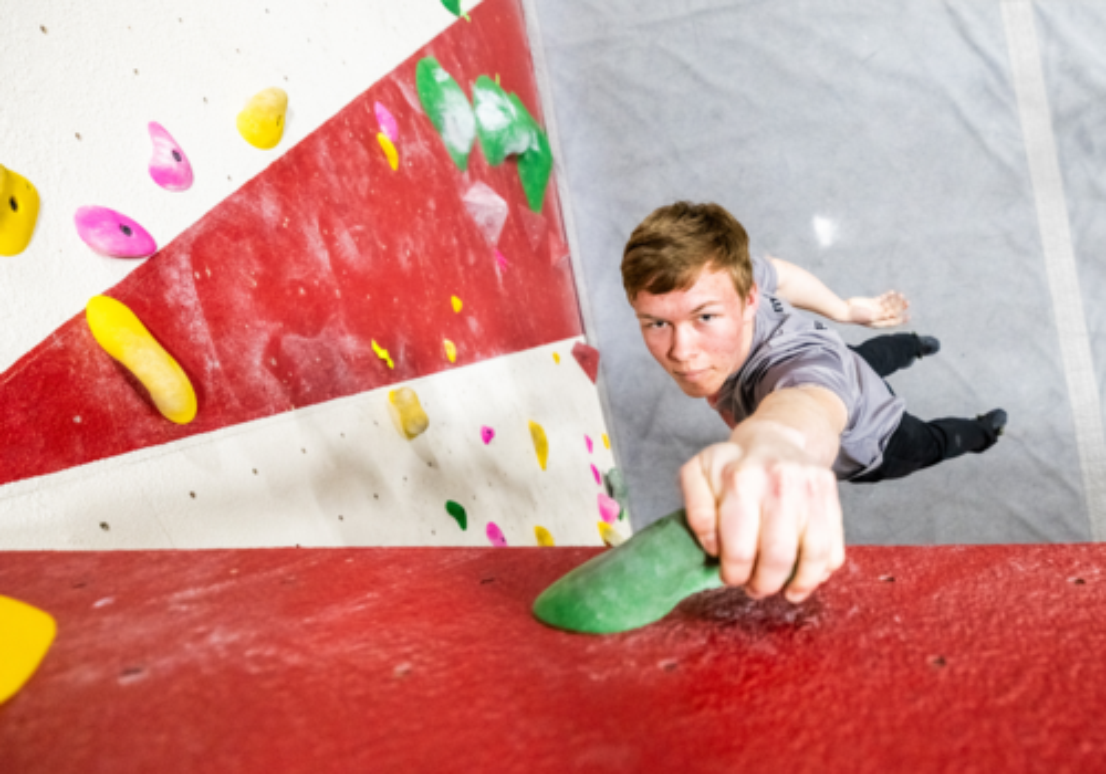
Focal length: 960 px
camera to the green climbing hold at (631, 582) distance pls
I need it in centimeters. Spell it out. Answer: sixty-three centimetres
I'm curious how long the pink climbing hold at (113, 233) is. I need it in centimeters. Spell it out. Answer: nine centimetres
